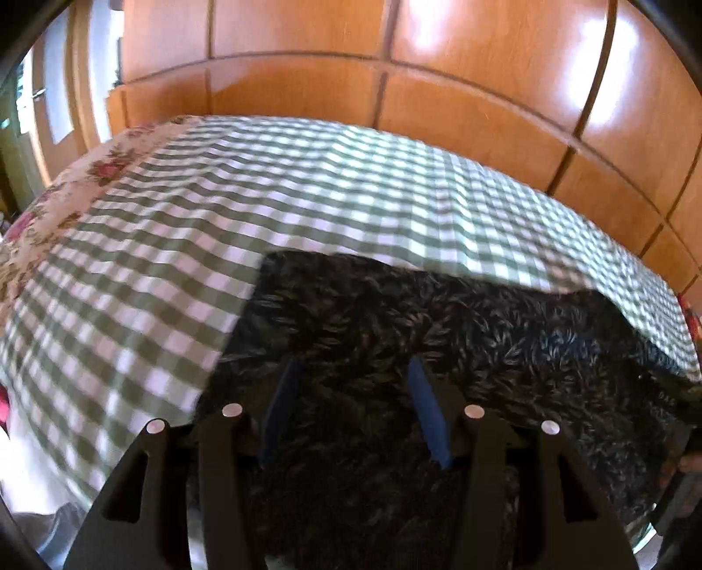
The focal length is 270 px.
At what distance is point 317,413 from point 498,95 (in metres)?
0.52

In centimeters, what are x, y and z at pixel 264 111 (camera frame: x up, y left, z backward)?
(37.6, 17.4, -44.9)

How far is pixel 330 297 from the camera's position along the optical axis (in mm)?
152

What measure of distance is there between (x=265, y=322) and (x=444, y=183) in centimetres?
28.5

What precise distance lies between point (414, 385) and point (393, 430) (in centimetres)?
2.7

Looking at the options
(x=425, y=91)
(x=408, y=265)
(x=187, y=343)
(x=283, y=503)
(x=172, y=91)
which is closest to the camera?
(x=283, y=503)

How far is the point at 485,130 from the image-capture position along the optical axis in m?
0.38

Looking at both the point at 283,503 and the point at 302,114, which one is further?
the point at 302,114

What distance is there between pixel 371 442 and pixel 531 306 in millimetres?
159

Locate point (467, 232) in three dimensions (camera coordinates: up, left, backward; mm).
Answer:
(61, -119, -248)

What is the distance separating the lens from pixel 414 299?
16.3 cm

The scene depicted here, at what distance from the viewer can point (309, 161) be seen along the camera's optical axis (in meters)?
0.30

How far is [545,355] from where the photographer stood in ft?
0.50

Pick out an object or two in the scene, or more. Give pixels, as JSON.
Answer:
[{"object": "floral sheet", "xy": [83, 176]}]

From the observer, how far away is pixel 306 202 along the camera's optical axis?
9.77 inches

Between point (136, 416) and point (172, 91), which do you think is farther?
point (172, 91)

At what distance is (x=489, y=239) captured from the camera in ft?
0.81

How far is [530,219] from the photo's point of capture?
29.4 centimetres
